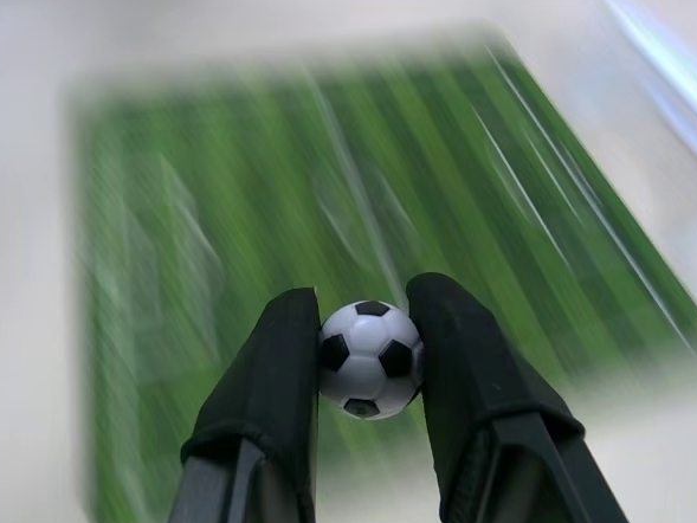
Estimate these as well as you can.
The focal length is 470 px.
Say the depth of the surface at (123, 391).
16.3 centimetres
I'd like the distance from the camera to the surface at (262, 275).
18.9 centimetres
how far between the surface at (123, 391) and the surface at (101, 180)
10.0 centimetres
